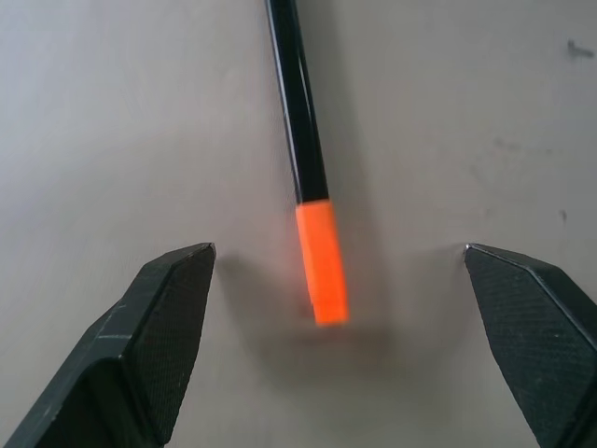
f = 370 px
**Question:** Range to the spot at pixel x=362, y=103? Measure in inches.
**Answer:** 4.2

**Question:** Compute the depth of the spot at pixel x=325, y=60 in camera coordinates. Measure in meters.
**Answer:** 0.108

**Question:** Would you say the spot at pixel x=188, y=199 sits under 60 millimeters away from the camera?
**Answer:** No

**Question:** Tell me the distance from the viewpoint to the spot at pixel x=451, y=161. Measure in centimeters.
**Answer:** 10.8

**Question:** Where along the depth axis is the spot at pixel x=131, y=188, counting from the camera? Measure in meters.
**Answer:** 0.106

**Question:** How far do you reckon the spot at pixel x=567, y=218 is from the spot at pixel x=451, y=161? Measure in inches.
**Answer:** 1.5

